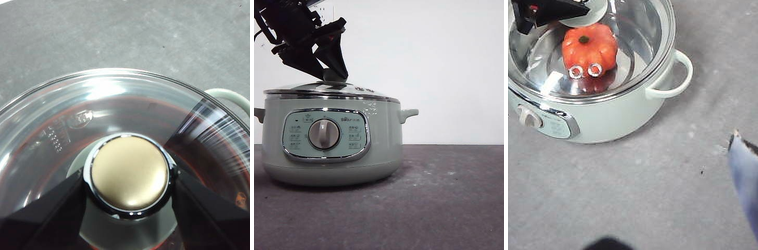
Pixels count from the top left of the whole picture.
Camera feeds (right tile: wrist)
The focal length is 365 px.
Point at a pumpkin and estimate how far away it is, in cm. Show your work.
Pixel: (588, 47)
Opposite edges: (562, 58), (617, 46)
Size in the image = √((617 − 562)² + (58 − 46)²) = 56 px
True size ≈ 8.0 cm
Distance from the camera = focal length × true size / size in the image = 365 × 8.0 / 56 = 52.1 cm
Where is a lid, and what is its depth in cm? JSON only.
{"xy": [613, 18], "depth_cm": 57.6}
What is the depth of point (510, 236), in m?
0.471
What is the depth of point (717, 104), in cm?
55.6
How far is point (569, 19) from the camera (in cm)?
44.6
